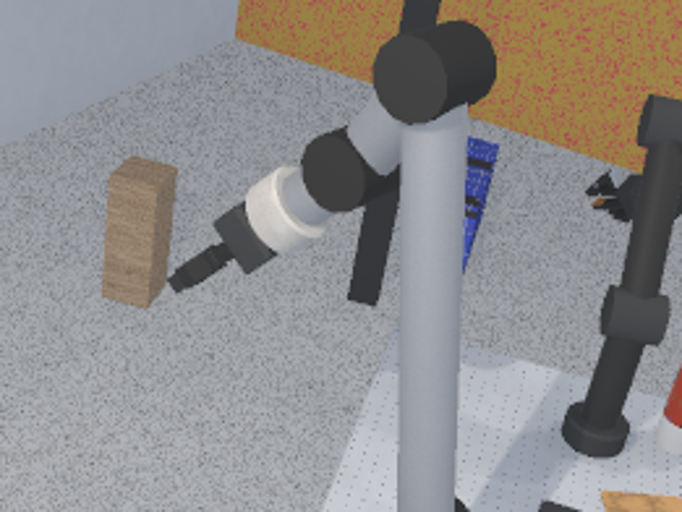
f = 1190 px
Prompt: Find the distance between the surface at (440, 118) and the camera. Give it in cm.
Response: 93.2 cm

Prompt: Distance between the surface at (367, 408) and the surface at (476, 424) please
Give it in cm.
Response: 13.7 cm

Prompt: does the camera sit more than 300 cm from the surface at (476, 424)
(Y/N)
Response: N

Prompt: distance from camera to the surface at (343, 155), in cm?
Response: 101.0 cm

